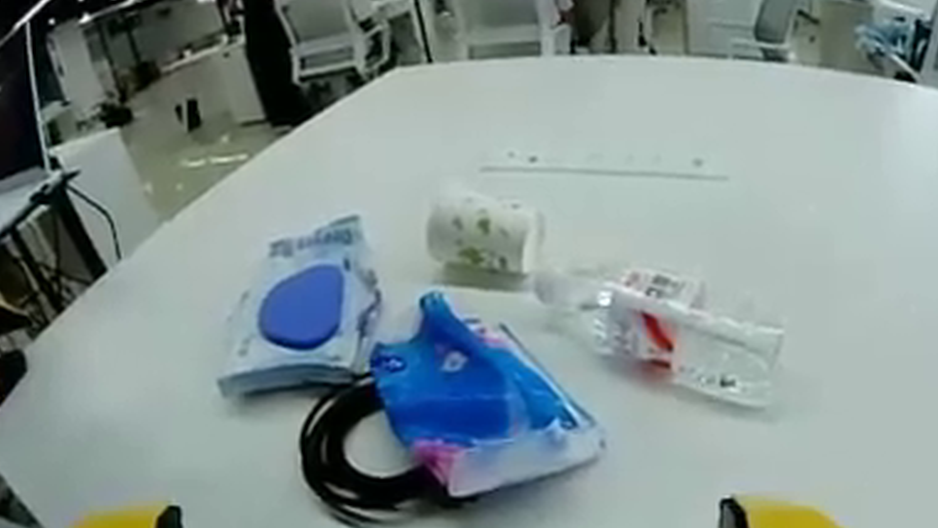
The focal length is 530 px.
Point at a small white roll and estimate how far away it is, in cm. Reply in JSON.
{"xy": [485, 235], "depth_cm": 40.2}
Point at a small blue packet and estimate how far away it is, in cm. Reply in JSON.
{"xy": [304, 317], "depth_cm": 40.8}
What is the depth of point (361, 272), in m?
0.451
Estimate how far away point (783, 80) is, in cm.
75.9
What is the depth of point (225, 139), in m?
3.993
